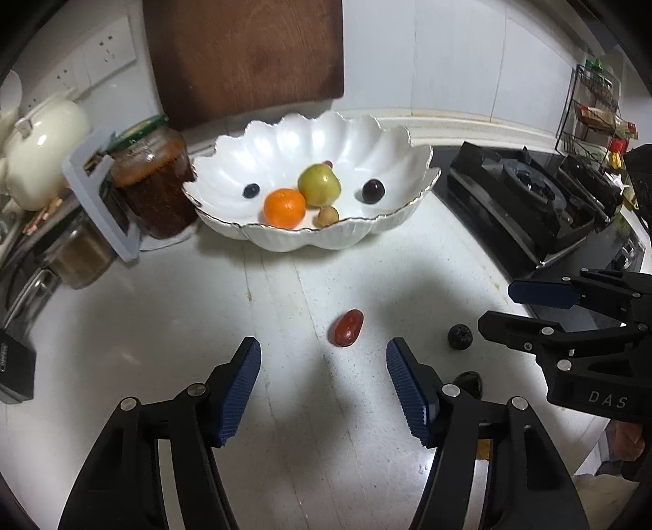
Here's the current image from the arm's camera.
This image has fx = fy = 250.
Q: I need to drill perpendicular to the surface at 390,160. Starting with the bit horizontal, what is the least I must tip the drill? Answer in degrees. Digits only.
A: 42
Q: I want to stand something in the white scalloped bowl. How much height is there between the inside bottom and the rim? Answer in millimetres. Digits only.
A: 62
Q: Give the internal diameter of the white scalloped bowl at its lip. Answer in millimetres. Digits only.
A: 270
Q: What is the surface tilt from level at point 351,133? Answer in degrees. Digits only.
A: 56
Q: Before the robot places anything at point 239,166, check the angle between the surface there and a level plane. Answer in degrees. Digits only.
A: 50
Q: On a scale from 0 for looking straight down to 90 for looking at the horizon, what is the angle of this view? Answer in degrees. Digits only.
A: 39
